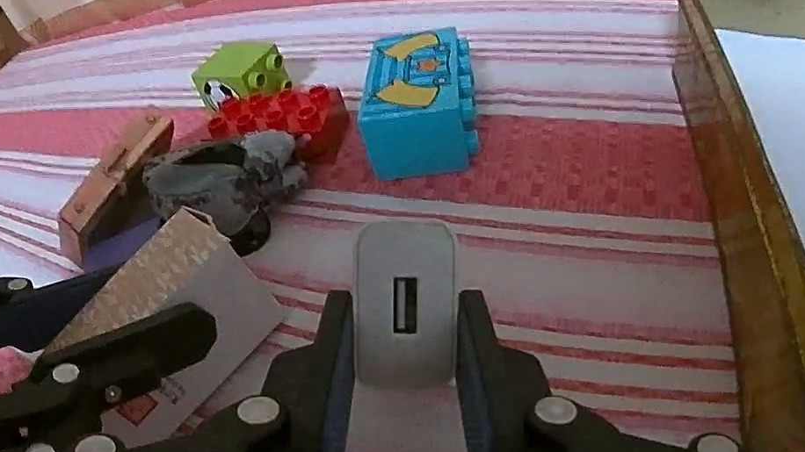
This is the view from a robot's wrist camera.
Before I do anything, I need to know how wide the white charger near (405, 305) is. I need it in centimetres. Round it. 2 cm
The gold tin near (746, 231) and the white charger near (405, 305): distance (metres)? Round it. 0.09 m
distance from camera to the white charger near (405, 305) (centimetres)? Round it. 11 cm
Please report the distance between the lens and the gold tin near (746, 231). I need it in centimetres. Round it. 12 cm
